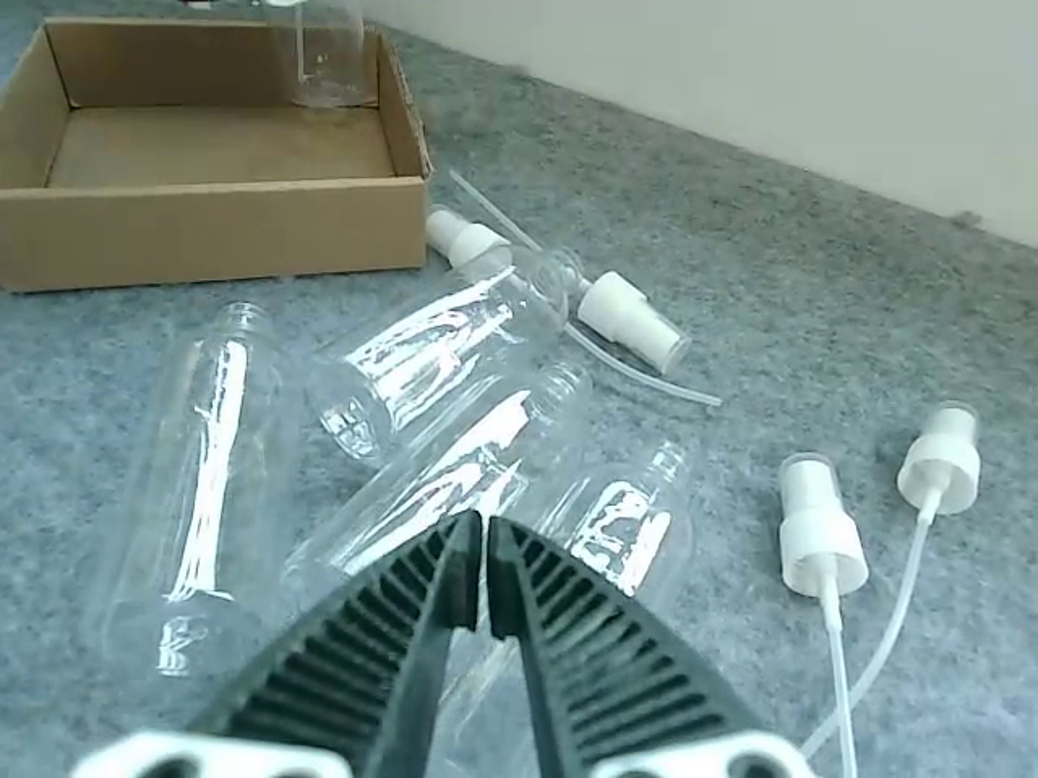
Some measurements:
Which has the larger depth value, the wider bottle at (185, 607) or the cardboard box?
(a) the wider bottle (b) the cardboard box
(b) the cardboard box
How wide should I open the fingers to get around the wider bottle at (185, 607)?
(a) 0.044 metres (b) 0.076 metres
(a) 0.044 metres
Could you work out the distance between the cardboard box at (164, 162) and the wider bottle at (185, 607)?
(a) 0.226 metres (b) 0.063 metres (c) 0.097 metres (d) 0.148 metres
(a) 0.226 metres
